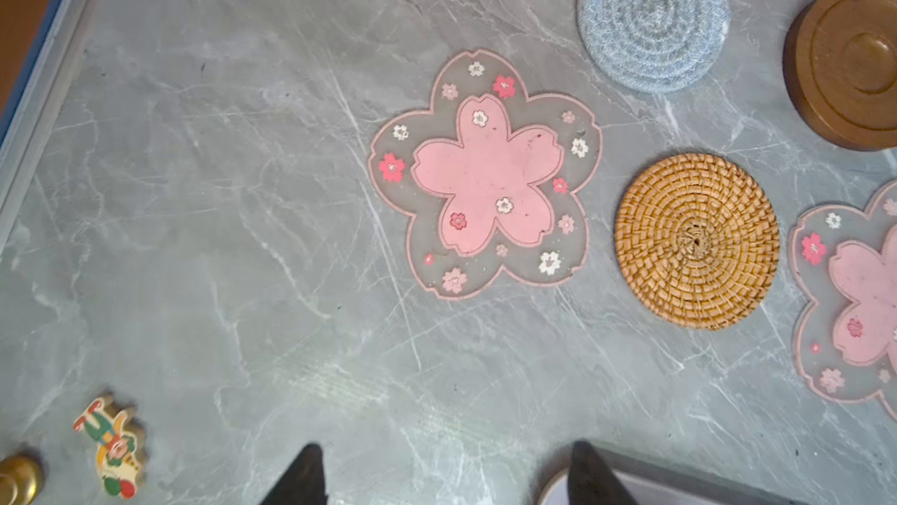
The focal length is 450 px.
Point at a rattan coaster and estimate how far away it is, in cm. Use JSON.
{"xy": [695, 234], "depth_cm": 29.1}
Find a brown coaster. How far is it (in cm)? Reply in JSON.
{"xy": [867, 47], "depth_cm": 30.4}
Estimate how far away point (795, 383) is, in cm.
28.9
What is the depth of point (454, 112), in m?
0.295
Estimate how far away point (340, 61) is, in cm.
29.8
